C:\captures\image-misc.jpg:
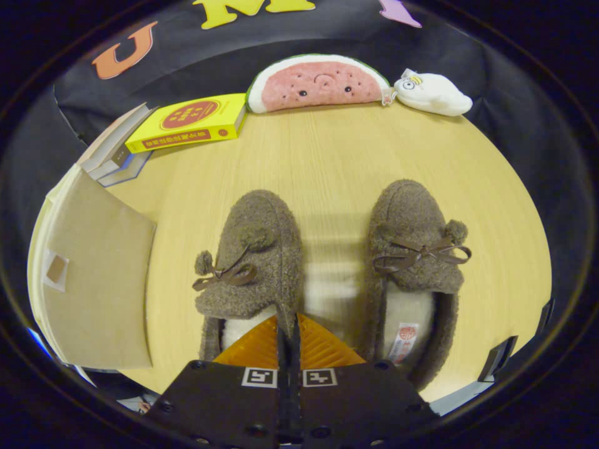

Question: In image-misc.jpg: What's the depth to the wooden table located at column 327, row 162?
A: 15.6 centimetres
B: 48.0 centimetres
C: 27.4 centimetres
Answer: C

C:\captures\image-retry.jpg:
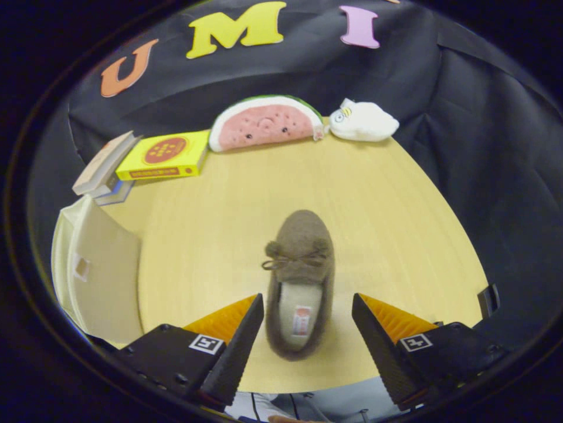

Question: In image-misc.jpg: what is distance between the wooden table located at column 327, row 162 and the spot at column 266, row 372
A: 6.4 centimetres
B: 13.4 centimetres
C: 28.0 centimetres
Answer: C

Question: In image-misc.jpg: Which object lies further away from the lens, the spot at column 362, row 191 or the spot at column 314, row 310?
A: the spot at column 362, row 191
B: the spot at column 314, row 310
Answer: A

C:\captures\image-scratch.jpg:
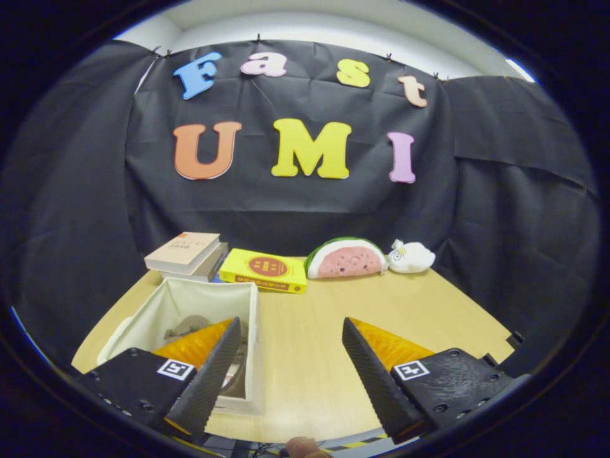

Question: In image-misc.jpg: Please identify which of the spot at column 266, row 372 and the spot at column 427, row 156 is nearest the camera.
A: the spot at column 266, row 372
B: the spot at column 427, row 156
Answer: A

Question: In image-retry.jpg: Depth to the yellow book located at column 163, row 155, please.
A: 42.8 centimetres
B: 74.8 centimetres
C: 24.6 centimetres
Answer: A

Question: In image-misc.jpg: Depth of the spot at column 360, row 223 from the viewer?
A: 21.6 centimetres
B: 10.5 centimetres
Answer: A

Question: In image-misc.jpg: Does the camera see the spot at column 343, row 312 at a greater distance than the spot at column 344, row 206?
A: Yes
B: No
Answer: B

